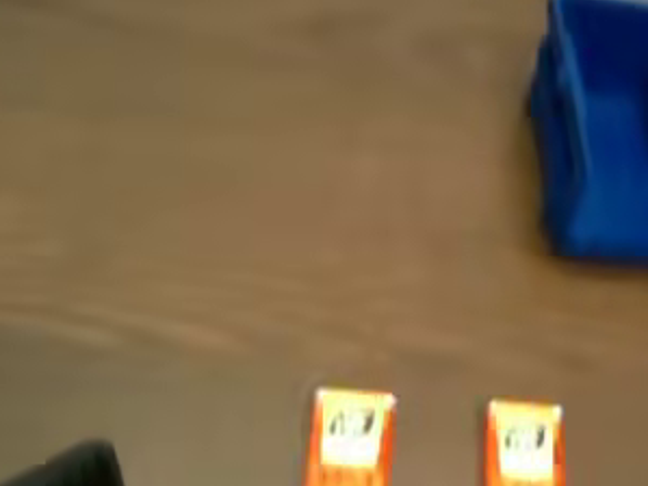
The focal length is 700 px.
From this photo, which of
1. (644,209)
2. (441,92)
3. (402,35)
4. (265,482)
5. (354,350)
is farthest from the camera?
(402,35)

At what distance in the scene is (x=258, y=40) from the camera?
1.639 feet

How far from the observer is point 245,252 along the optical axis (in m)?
0.399

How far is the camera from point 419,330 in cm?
37.5

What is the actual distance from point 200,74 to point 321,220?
0.139 meters

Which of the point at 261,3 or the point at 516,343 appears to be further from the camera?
the point at 261,3

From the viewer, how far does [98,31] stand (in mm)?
495

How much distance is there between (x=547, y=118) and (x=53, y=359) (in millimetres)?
297

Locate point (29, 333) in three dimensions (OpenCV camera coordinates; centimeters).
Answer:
(-13.9, 4.3, 36.9)

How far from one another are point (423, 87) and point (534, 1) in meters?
0.149

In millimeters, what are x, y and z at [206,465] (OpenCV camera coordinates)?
(-51, 101, 334)

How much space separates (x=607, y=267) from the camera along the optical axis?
1.316 feet

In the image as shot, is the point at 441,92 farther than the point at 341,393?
Yes

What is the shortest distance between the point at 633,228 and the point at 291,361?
0.224 meters

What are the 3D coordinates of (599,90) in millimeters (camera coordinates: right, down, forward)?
(197, -110, 476)

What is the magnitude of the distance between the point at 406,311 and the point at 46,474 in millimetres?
300

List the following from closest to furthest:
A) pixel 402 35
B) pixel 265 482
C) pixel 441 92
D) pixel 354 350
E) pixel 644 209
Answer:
1. pixel 265 482
2. pixel 354 350
3. pixel 644 209
4. pixel 441 92
5. pixel 402 35

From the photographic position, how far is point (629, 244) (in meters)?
0.372

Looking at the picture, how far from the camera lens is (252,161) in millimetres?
436

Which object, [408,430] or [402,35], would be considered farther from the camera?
[402,35]

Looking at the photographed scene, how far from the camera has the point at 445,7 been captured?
1.755 feet

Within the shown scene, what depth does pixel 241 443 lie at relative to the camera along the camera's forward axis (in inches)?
13.35

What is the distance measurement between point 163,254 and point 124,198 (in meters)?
0.046
